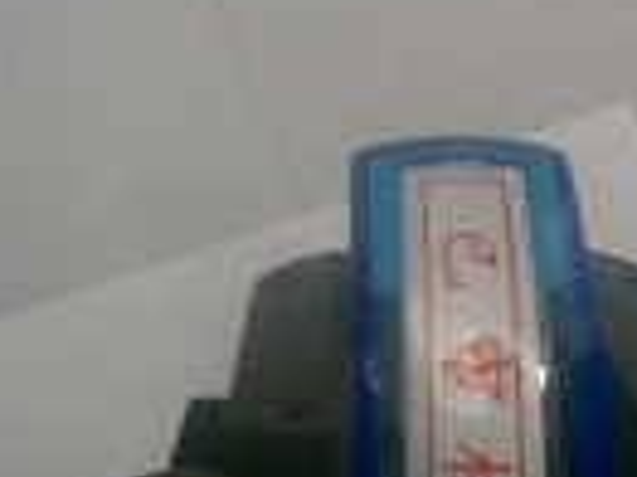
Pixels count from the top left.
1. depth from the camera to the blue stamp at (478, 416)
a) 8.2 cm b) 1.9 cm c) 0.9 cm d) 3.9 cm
a
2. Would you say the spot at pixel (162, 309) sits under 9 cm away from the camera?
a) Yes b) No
b
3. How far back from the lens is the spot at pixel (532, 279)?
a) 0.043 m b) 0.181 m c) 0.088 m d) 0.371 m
c
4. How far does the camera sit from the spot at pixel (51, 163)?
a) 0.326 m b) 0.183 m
b
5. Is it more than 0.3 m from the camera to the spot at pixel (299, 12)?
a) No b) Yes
a
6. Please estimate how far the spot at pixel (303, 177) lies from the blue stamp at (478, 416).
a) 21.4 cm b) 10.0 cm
b
